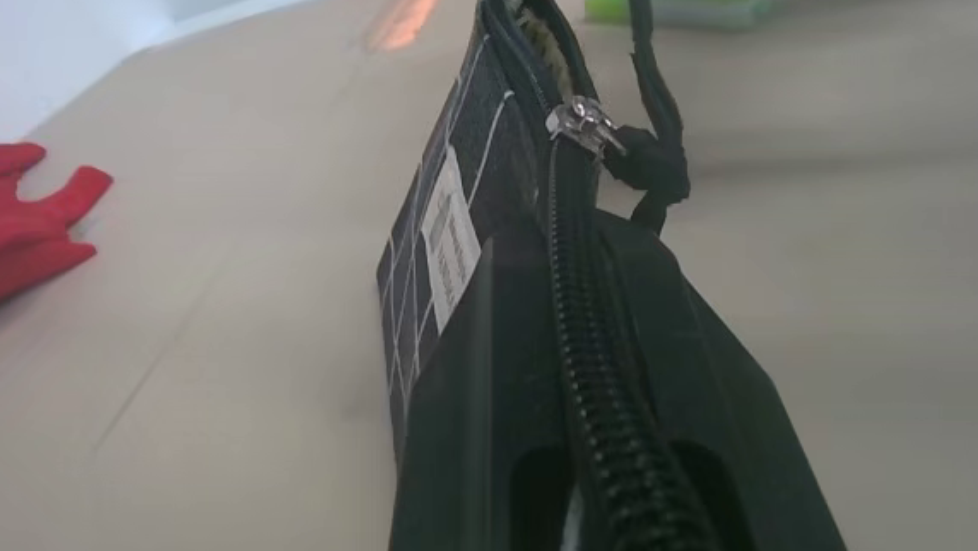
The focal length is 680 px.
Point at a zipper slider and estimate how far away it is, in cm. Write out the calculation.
Location: (580, 118)
Edge pixels: (553, 111), (616, 137)
Apparent size = sqrt((616 - 553)^2 + (137 - 111)^2) = 68 px
Real size: about 1.0 cm
Depth = focal length * real size / apparent size = 680 * 1.0 / 68 = 10.0 cm
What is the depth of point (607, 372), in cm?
6.1
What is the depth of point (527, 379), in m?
0.064
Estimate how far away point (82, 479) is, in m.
0.250
